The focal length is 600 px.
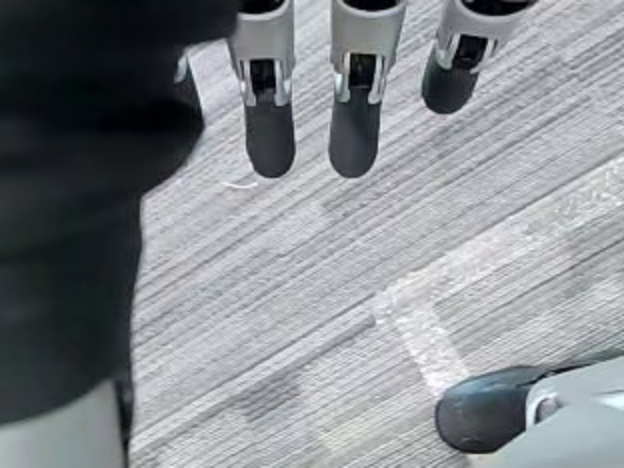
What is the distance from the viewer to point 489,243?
0.51 m

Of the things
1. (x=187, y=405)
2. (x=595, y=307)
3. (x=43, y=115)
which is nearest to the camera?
(x=43, y=115)

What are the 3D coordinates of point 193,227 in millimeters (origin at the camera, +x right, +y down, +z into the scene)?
(-120, -8, 609)

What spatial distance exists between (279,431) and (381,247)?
0.621 feet

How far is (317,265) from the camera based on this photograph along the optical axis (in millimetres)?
561

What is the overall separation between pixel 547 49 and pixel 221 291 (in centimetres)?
37.2

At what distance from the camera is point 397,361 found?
52.7 centimetres

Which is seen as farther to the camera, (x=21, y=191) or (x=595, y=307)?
(x=595, y=307)

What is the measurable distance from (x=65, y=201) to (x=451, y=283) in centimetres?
49.1

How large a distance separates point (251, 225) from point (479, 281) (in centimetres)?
21.9

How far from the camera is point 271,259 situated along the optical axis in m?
0.58

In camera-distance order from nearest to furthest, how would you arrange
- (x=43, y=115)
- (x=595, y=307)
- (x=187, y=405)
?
(x=43, y=115) → (x=595, y=307) → (x=187, y=405)

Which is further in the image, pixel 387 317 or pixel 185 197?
pixel 185 197

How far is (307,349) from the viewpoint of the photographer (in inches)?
21.85

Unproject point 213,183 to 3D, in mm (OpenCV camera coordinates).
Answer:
(-100, -52, 607)

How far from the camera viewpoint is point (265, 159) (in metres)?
0.19

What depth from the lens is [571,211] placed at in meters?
0.49

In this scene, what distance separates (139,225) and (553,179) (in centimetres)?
49.2

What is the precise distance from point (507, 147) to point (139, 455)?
451 mm

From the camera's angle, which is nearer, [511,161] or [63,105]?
[63,105]

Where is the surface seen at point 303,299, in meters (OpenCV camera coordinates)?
(-0.008, 0.059, 0.561)

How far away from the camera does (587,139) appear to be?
49.5cm

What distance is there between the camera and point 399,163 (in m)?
0.55
